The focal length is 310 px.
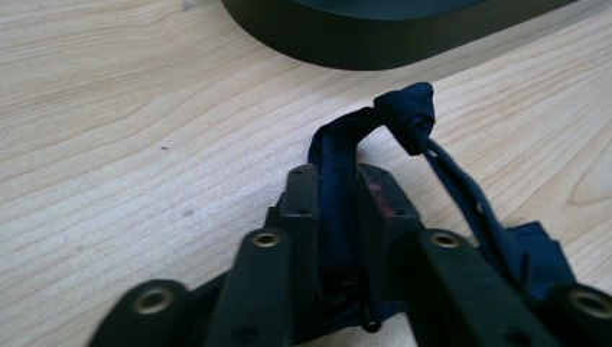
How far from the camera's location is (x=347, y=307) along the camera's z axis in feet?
0.290

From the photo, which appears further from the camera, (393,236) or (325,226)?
(325,226)

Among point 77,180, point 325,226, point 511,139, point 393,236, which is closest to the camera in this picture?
point 393,236

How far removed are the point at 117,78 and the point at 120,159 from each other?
1.68 inches

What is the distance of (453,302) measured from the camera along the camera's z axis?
0.174 feet

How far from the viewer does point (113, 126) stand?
0.130m

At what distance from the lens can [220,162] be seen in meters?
0.127

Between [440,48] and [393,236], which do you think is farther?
[440,48]

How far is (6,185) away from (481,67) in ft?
0.717

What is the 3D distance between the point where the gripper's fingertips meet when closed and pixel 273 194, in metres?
0.025

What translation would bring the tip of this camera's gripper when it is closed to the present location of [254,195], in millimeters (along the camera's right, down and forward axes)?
(-30, 1, 9)

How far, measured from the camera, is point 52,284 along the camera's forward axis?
0.103 metres

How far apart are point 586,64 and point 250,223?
202 mm

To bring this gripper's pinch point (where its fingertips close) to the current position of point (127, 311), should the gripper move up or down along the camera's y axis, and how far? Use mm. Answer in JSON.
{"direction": "down", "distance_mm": 17}

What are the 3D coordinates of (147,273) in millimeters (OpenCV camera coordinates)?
(-54, 34, 107)

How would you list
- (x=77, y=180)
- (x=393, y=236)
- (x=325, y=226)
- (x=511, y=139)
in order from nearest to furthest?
(x=393, y=236) → (x=325, y=226) → (x=77, y=180) → (x=511, y=139)

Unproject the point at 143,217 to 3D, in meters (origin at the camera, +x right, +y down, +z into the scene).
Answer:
(-0.060, 0.016, 0.115)

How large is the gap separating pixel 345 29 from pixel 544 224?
0.381ft

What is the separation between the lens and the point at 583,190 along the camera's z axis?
0.137m

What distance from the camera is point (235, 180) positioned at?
4.91 inches

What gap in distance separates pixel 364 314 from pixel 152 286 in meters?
0.057

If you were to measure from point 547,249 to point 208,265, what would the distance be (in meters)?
0.113

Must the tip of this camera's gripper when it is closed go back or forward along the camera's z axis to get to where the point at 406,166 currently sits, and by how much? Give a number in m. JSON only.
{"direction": "forward", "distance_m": 0.021}

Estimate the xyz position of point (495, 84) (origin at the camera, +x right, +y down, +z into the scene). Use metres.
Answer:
(0.098, -0.046, 0.160)

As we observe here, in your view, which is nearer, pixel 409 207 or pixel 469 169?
pixel 409 207

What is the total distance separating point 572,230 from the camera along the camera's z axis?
0.128 meters

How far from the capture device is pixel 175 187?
4.77 inches
